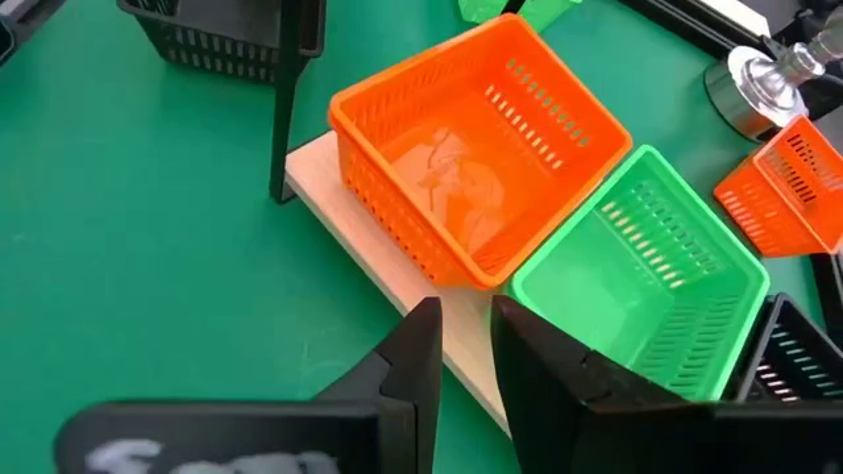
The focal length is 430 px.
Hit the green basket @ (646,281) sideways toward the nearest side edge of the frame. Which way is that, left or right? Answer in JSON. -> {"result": "right"}
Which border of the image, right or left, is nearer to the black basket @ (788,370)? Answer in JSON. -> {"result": "right"}
